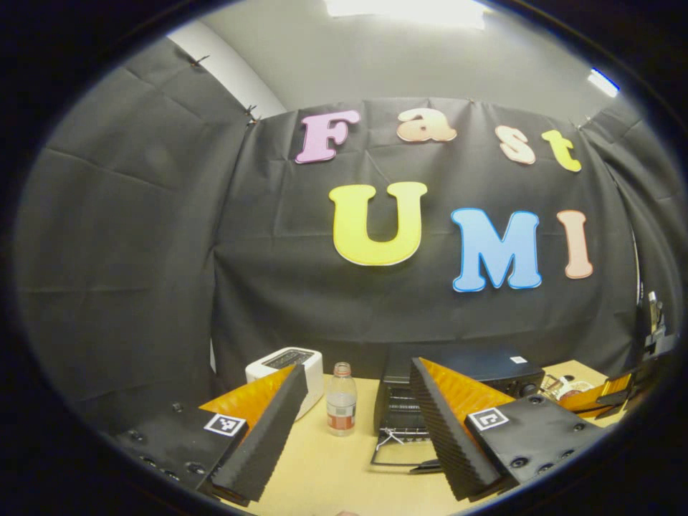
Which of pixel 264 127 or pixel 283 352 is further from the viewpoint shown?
pixel 264 127

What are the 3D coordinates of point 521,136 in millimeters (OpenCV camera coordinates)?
(841, -674, 693)

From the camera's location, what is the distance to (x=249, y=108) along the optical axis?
112.9cm

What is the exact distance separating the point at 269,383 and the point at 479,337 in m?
0.747

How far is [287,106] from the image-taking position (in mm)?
1877

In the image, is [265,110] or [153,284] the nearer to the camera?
[153,284]

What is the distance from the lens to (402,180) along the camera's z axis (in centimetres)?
79.5

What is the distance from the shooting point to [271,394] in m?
0.099

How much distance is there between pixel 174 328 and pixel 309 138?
3.548 ft

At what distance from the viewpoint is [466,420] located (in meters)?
0.061

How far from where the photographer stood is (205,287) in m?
0.769

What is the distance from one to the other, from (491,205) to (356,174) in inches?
20.90

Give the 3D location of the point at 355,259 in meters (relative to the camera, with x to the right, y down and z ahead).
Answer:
(0.039, 0.004, 0.760)

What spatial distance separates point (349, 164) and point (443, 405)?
93.9cm

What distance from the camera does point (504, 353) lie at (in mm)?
407

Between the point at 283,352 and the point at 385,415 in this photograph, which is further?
the point at 283,352

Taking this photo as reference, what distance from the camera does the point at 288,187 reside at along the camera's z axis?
2.956 ft

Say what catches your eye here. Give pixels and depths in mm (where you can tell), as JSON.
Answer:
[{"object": "small clear bottle", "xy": [341, 408]}, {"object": "white toaster", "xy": [312, 375], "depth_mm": 531}]
